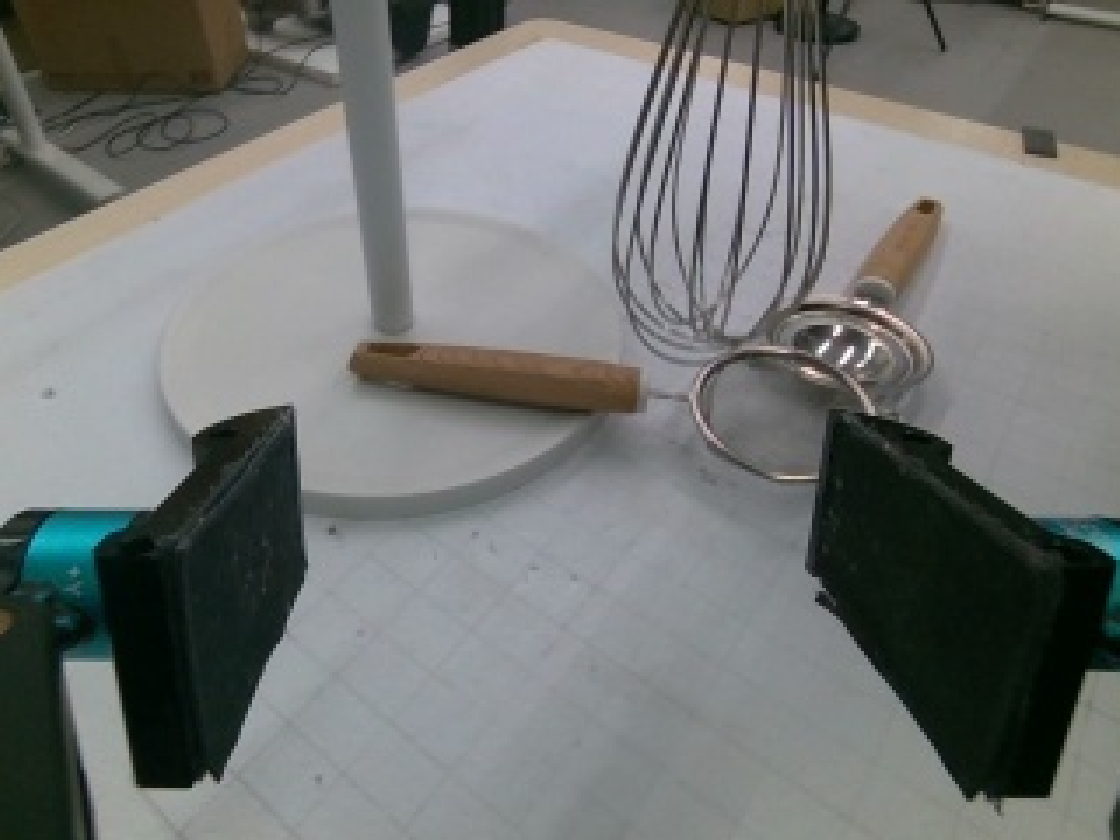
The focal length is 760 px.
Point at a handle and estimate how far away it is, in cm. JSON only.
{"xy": [516, 376], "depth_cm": 30.1}
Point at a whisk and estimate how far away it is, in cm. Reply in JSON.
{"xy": [726, 169], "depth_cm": 48.6}
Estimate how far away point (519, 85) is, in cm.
57.9
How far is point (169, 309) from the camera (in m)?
0.375
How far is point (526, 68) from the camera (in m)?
0.607
